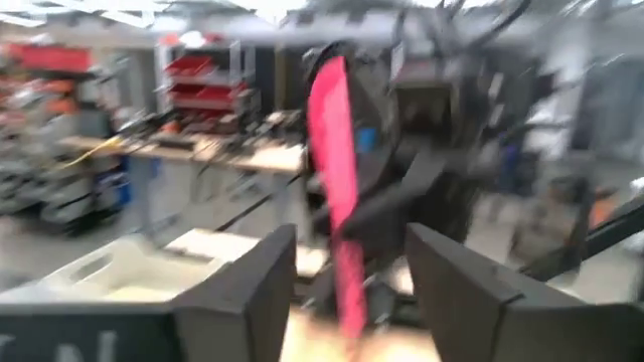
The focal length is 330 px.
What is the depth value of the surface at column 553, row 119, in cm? 323.4 centimeters
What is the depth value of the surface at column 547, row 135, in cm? 325.6 centimeters
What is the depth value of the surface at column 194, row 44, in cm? 338.1 centimeters
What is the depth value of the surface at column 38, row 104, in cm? 221.6 centimeters
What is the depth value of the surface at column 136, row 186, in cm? 257.9 centimeters
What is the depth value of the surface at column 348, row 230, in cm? 15.7 centimeters
